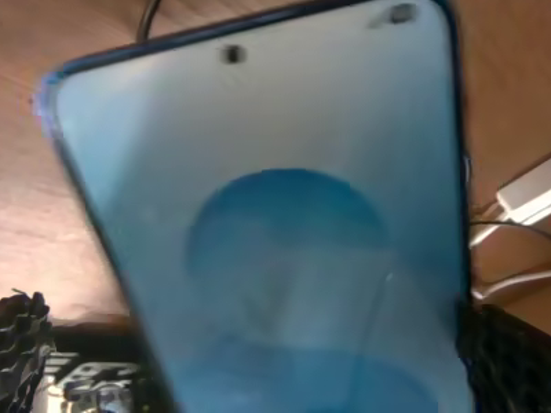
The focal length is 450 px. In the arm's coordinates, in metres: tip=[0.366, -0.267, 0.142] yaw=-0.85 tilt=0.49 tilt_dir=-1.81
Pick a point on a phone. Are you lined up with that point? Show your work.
Phone: at (276, 193)
Spot straight below the gripper: (245, 284)
Error right in the image ≈ 0.009 m
Error up in the image ≈ 0.021 m
Image right, in the arm's axes = (cos(yaw), sin(yaw)) = (cos(-0.85), sin(-0.85)) = (0.660, -0.751)
Image up, in the arm's axes = (-sin(yaw), cos(yaw)) = (0.751, 0.660)
Move = error right × image right + error up × image up = 0.009 × (0.660, -0.751) + 0.021 × (0.751, 0.660) = (0.022, 0.007) m
Goal = tip + move = (0.366, -0.267) + (0.022, 0.007) = (0.388, -0.260) m
Length of the move = √(0.022² + 0.007²) = 0.023 m
Lined up (within 0.02 m)? 0.023 ≥ 0.02, so no
